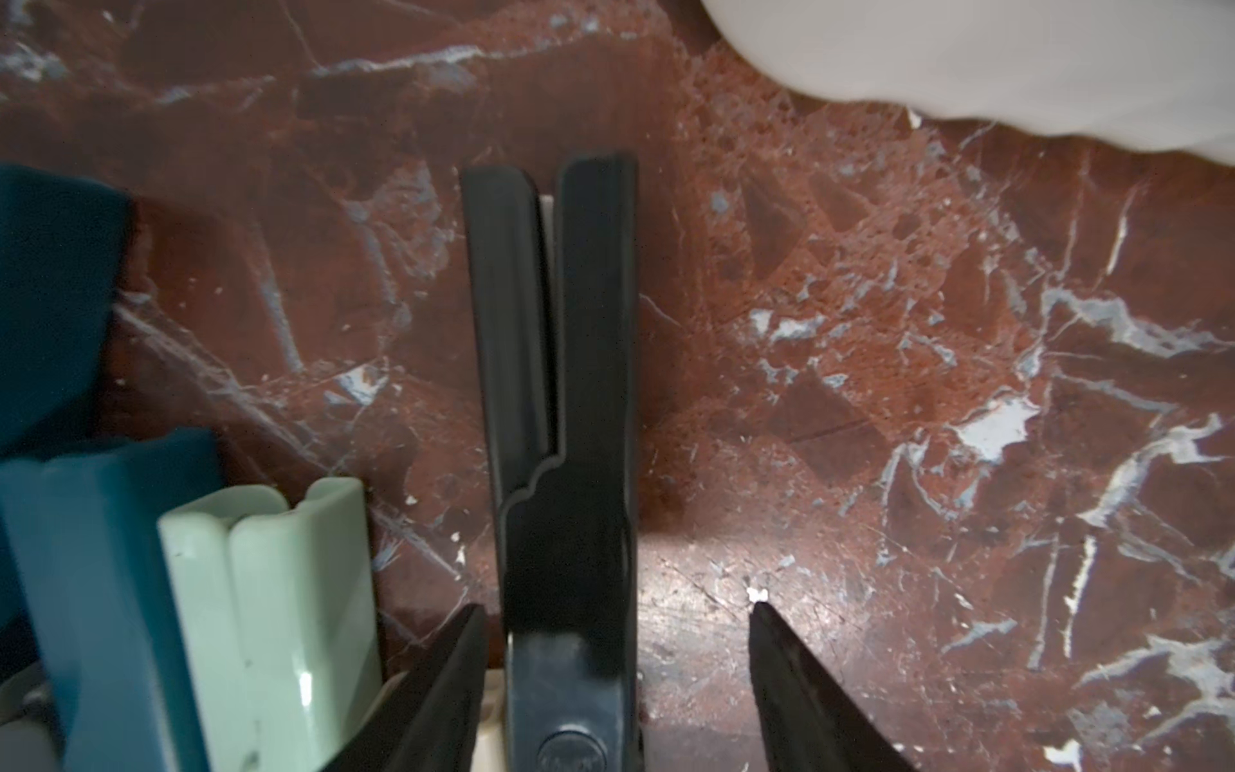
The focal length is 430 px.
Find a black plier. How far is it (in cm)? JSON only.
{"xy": [561, 400], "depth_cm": 9.2}
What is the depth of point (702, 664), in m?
0.13
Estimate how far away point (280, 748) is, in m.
0.10
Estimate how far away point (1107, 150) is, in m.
0.11
